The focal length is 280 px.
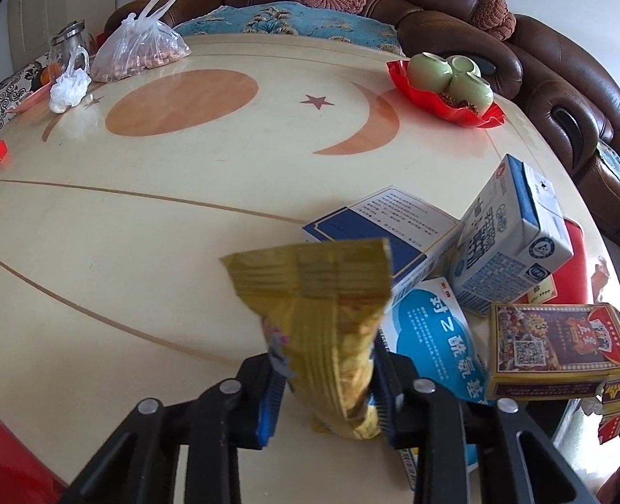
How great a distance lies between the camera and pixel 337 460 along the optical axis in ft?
0.360

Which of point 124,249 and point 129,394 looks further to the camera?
point 124,249

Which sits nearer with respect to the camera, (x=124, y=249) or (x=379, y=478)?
(x=379, y=478)

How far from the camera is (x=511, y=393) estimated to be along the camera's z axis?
3.76 inches

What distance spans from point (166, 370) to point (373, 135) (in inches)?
10.63

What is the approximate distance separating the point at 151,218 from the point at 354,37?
3.224ft

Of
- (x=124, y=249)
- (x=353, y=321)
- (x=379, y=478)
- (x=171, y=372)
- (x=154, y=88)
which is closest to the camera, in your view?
(x=353, y=321)

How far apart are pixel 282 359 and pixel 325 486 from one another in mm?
92

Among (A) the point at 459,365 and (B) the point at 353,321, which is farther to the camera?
(A) the point at 459,365

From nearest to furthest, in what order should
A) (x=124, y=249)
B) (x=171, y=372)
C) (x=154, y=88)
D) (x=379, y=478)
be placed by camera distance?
(x=379, y=478), (x=171, y=372), (x=124, y=249), (x=154, y=88)

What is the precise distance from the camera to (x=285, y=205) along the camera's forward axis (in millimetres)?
198

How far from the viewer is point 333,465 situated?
0.108 meters

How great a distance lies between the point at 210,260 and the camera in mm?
166

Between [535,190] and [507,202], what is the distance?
0.97 inches

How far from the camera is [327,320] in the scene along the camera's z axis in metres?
0.065

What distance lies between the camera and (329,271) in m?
0.063

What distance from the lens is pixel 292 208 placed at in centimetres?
19.6

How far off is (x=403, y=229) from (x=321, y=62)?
0.392 m

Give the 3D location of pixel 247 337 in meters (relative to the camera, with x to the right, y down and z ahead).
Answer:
(-0.034, 0.045, 0.143)

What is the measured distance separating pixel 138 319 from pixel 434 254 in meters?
0.173

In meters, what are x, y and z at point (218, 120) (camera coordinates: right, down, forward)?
(-0.096, -0.135, 0.257)

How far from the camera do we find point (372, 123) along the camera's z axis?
28.0 cm

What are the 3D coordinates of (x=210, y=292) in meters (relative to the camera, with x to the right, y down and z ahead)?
(-0.058, 0.023, 0.155)
